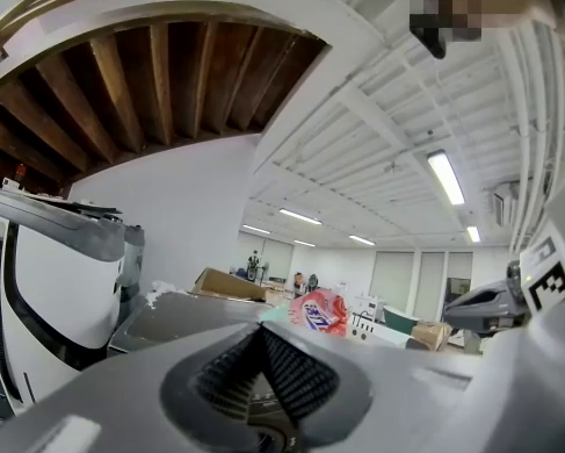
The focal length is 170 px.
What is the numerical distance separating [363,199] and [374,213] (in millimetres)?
682

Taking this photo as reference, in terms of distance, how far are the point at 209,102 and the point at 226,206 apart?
985mm

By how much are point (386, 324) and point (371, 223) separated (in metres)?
3.016

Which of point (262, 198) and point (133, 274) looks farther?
point (262, 198)

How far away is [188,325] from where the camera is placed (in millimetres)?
382

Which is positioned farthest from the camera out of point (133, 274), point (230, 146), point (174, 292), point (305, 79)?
point (230, 146)

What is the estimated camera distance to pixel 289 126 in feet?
5.215

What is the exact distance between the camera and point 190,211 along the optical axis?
4.976 feet

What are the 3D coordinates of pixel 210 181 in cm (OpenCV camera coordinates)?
(-71.0, -46.0, 163.3)

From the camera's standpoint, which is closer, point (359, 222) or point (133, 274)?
point (133, 274)

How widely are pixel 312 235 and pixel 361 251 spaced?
1836 millimetres

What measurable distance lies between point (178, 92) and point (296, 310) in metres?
1.488

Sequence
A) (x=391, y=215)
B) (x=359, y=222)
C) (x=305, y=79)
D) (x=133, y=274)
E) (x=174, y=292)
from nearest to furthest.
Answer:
(x=174, y=292) → (x=133, y=274) → (x=305, y=79) → (x=391, y=215) → (x=359, y=222)

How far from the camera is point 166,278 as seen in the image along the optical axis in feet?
4.421

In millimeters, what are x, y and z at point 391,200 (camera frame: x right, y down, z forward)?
(1969, -481, 2969)

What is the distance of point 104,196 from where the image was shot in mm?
1072

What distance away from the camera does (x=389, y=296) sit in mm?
4822

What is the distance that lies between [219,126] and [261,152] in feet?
2.214

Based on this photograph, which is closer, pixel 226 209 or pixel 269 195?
pixel 226 209

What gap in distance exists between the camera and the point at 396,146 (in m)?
1.563

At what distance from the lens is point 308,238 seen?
5.698 metres

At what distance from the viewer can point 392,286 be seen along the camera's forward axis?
488.2cm

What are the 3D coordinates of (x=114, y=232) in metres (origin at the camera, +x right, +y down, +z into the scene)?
(-0.564, 0.013, 0.430)
